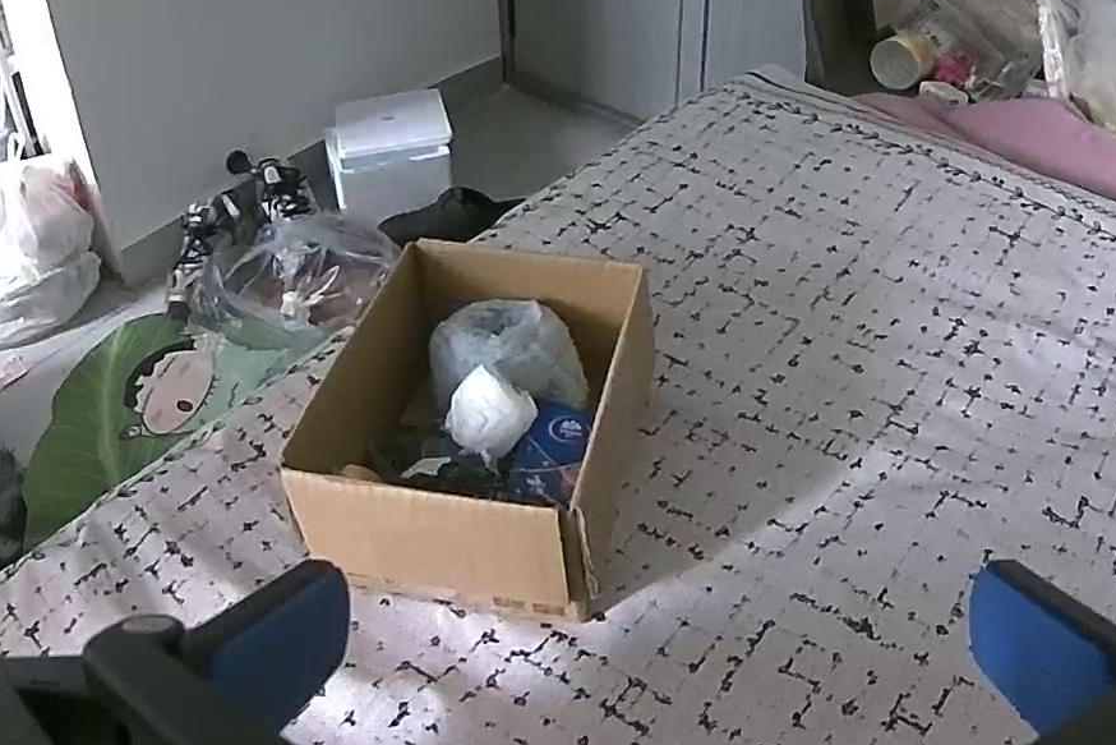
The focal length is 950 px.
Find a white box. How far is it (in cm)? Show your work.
Position in the image: (393, 148)
Edge pixels: (329, 169), (450, 147)
Span in pixels = sqrt((450 - 329)^2 + (169 - 147)^2) = 123 px
True span: about 20.2 cm
Depth = focal length * true span / span in pixels = 950 * 20.2 / 123 = 156.0 cm
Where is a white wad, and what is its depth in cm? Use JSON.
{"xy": [489, 413], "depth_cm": 51.3}
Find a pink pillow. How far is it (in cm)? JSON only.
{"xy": [1057, 142], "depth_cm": 87.5}
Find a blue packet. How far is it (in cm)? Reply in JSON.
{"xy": [553, 449], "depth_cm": 52.2}
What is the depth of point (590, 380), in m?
0.607
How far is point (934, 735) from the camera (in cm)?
42.4
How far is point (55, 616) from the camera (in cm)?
44.9
